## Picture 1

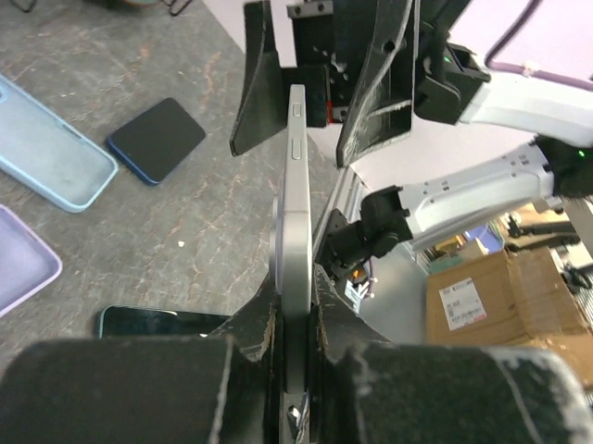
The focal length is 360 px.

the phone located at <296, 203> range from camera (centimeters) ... 10.7
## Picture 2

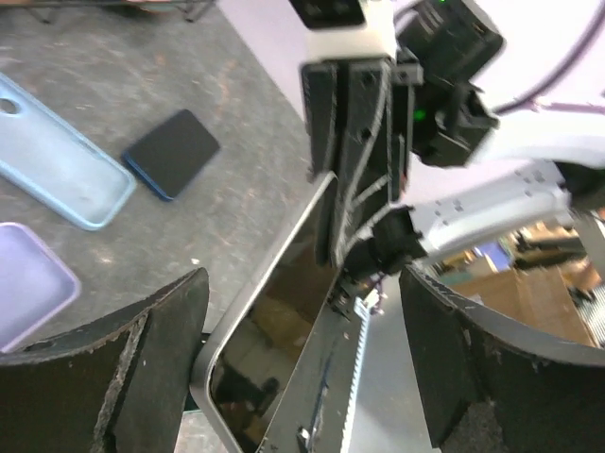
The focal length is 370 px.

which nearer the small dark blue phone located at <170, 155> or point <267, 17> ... small dark blue phone located at <170, 155>
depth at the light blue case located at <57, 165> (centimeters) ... 32.4
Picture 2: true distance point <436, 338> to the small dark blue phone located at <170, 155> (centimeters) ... 39.3
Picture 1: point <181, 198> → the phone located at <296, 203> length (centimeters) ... 35.3
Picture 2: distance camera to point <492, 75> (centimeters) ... 66.2
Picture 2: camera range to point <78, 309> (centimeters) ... 29.3
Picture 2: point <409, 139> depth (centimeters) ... 25.9
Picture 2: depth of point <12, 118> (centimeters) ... 31.2
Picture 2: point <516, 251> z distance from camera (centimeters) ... 135.0
